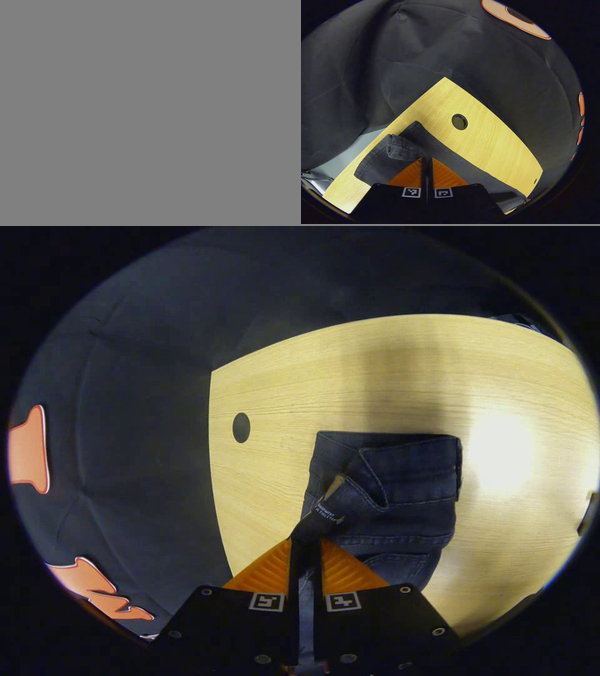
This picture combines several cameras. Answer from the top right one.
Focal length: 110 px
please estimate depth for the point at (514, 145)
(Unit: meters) Approximately 0.394 meters.
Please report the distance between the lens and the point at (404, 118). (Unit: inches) That's 10.1 inches.
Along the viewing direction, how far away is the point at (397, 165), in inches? 6.8 inches.
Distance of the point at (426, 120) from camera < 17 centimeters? no
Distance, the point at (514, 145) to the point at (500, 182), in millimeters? It comes to 194 millimeters.
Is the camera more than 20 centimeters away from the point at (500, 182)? yes
